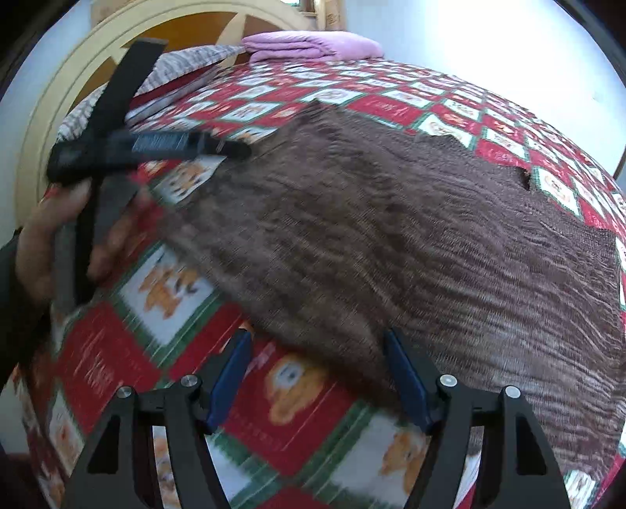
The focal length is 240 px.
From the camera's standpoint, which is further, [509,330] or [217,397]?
[509,330]

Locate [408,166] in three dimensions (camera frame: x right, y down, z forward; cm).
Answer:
(8.7, -9.5, 19.6)

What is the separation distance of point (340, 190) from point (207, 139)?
0.104 meters

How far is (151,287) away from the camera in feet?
0.442

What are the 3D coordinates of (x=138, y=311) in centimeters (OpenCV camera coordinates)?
(-11.5, 2.8, 12.5)

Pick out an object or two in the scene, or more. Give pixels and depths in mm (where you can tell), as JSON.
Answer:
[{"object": "brown striped knit garment", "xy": [391, 235], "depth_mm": 147}, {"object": "cream arched headboard", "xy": [59, 106]}]

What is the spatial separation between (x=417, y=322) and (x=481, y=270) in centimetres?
6.1

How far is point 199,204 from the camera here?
0.570 feet

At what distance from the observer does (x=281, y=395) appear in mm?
101

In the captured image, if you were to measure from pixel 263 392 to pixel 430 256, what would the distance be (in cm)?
12.2

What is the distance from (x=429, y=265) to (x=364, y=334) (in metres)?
0.060

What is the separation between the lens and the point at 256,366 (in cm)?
10.9

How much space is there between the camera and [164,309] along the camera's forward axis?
126 millimetres

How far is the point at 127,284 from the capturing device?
0.453 feet

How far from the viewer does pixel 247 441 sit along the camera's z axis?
0.286ft

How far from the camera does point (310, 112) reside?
0.792 ft

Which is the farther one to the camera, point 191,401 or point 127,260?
point 127,260

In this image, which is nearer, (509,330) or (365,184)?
(509,330)
